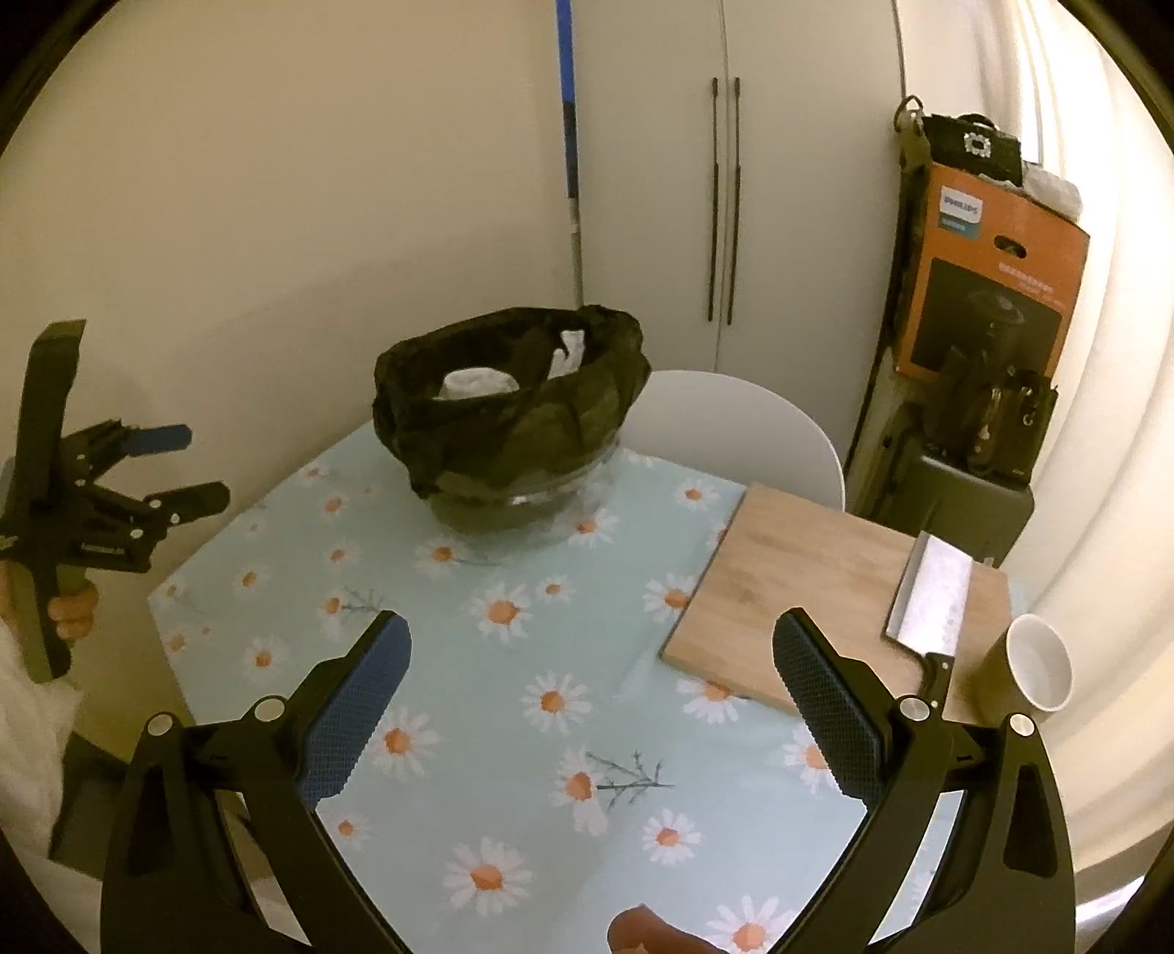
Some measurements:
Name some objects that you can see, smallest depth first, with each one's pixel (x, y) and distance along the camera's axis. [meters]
- cleaver knife: [926, 616], 0.324 m
- trash bin with black bag: [540, 449], 0.358 m
- wooden cutting board: [780, 551], 0.415 m
- white chair: [732, 428], 0.567 m

